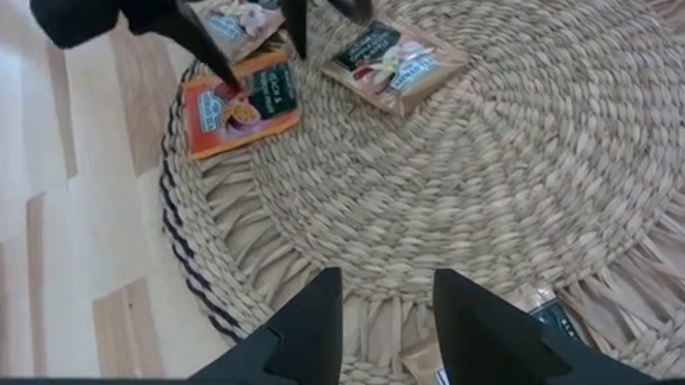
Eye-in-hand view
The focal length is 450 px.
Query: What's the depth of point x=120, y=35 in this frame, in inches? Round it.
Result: 15in
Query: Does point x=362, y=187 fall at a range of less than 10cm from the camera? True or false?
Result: false
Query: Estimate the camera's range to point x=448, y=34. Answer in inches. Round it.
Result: 11in
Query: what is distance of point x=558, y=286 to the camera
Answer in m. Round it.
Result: 0.21m
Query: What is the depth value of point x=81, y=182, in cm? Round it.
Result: 32cm
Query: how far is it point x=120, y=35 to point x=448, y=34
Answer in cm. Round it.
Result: 27cm
